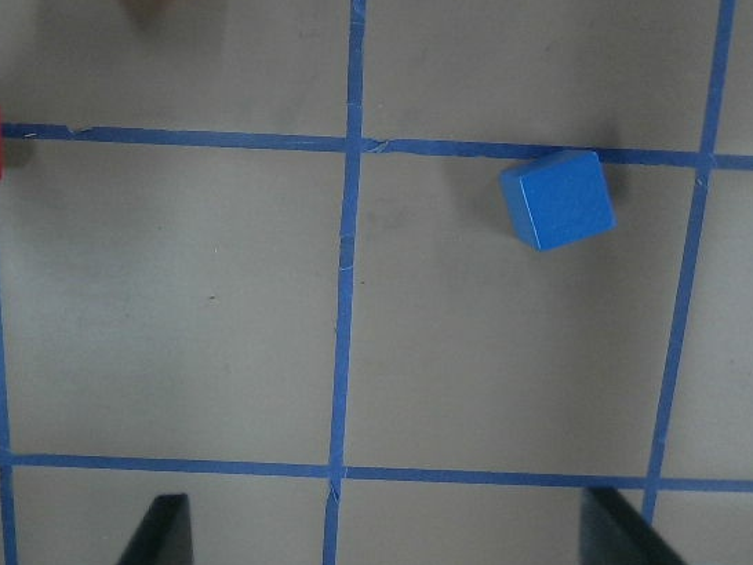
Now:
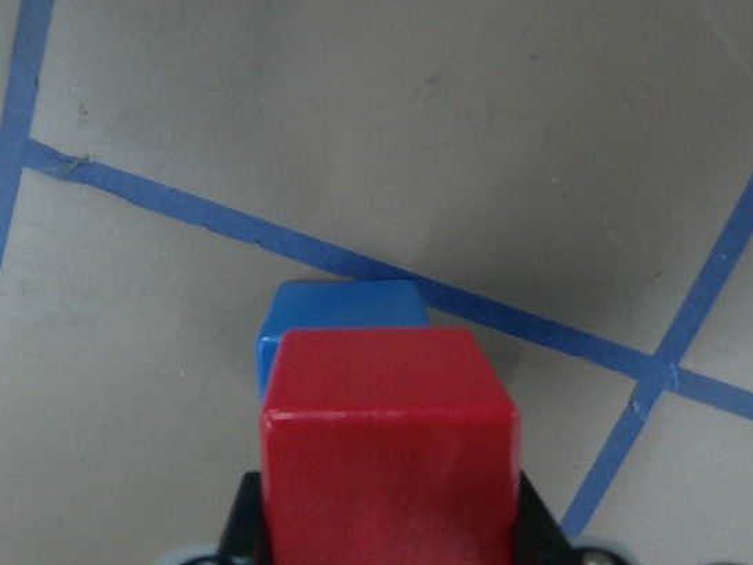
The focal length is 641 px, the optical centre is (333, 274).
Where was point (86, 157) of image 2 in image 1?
[391, 138]
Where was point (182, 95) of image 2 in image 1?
[432, 93]
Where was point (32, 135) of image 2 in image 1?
[362, 135]
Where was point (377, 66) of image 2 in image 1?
[520, 51]
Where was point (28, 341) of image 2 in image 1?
[376, 244]
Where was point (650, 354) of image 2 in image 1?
[697, 151]
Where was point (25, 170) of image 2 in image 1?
[362, 154]
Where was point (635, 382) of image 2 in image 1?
[694, 169]
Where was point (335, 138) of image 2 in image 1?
[509, 91]
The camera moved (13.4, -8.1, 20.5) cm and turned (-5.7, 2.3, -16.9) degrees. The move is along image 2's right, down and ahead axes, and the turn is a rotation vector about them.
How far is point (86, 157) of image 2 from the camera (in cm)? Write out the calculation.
In image 1: (391, 138)
Lens distortion: small
Corrected for the turn = (391, 138) rotated by (5.7, -2.3, 16.9) degrees = (414, 91)
Shift in x = 414 − 86 = 328 px
Pixels from centre = 414 − 333 = 81 px
Depth = (focal length × move right − pixels from centre × move ahead) / shift = (641 × 13.4 − 81 × 20.5) / 328 = (8589.4 − 1660.5) / 328 = 6928.9 / 328 = 21.1 cm
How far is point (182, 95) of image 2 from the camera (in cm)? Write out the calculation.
In image 1: (432, 93)
Lens distortion: small
Corrected for the turn = (432, 93) rotated by (5.7, -2.3, 16.9) degrees = (468, 59)
Shift in x = 468 − 182 = 286 px
Pixels from centre = 468 − 333 = 135 px
Depth = (focal length × move right − pixels from centre × move ahead) / shift = (641 × 13.4 − 135 × 20.5) / 286 = (8589.4 − 2767.5) / 286 = 5821.9 / 286 = 20.4 cm
